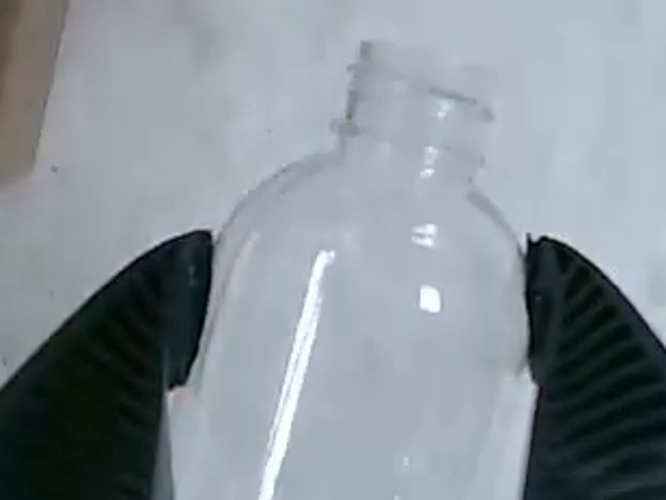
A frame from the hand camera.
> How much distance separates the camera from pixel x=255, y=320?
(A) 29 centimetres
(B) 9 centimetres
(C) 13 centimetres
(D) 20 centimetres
C
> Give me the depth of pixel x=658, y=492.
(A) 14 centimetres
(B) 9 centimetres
B
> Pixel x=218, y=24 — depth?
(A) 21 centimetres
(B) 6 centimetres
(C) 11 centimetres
A
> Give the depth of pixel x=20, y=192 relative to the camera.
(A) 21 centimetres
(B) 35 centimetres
A
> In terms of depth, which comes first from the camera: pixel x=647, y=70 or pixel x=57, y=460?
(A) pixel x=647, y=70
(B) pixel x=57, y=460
B
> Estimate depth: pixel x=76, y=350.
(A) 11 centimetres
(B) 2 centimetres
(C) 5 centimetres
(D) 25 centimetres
A
